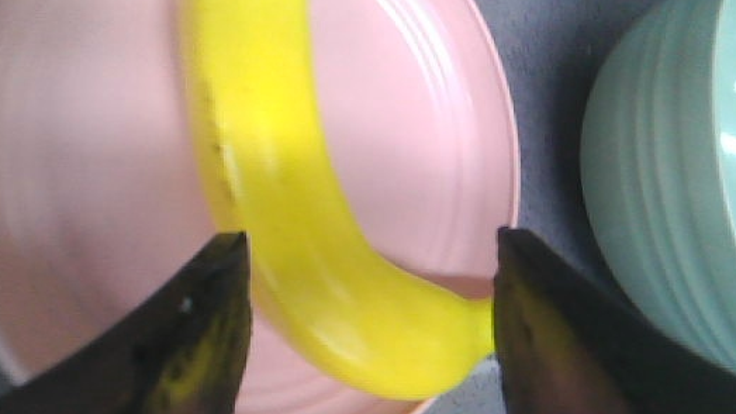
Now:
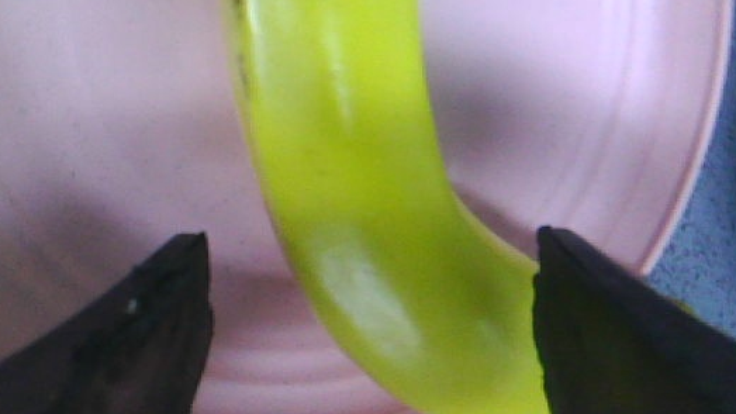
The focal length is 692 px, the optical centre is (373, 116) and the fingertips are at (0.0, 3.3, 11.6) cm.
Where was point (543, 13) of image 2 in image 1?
[398, 125]
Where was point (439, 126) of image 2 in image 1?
[352, 207]
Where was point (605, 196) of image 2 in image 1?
[466, 237]
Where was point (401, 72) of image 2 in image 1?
[322, 175]
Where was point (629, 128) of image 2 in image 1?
[469, 189]
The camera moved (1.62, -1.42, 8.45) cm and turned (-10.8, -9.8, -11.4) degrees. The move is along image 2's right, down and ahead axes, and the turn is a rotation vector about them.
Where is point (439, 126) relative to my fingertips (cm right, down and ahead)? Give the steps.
Same point in image 1: (352, 207)
Lens distortion: small
Corrected for the turn = (352, 207) rotated by (10.8, 9.8, 11.4) degrees = (466, 83)
Shift in y = 83 - 126 = -43 px
Pixels from centre = 83 - 116 = -33 px
Depth = (focal length × move down - pixels from centre × move ahead) / shift = (692 × (-1.42) - (-33) × 8.45) / (-43) = (-982.64 - (-278.85)) / (-43) = -703.79 / (-43) = 16.4 cm
Right of the camera = (x - centre x) × depth / focal length = (439 - 373) × 16.4 / 692 = 1.6 cm
Down from the camera = (y - centre y) × depth / focal length = (126 - 116) × 16.4 / 692 = 0.2 cm
From the fingertips = (right, down, depth) - fingertips = (1.6, 0.2, 16.4) - (0.0, 3.3, 11.6) = (1.6, -3.1, 4.8) cm
If I closed now, would that point be between the fingertips? no
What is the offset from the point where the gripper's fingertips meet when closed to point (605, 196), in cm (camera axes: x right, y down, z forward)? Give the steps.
Same point in image 1: (466, 237)
Lens distortion: small
Corrected for the turn = (466, 237) rotated by (10.8, 9.8, 11.4) degrees = (574, 136)
Shift in y = 136 - 196 = -60 px
Pixels from centre = 136 - 116 = 20 px
Depth = (focal length × move down - pixels from centre × move ahead) / shift = (692 × (-1.42) - 20 × 8.45) / (-60) = (-982.64 - 169) / (-60) = -1151.64 / (-60) = 19.2 cm
Right of the camera = (x - centre x) × depth / focal length = (605 - 373) × 19.2 / 692 = 6.4 cm
Down from the camera = (y - centre y) × depth / focal length = (196 - 116) × 19.2 / 692 = 2.2 cm
From the fingertips = (right, down, depth) - fingertips = (6.4, 2.2, 19.2) - (0.0, 3.3, 11.6) = (6.4, -1.1, 7.6) cm
If I closed now, would that point be between the fingertips? no
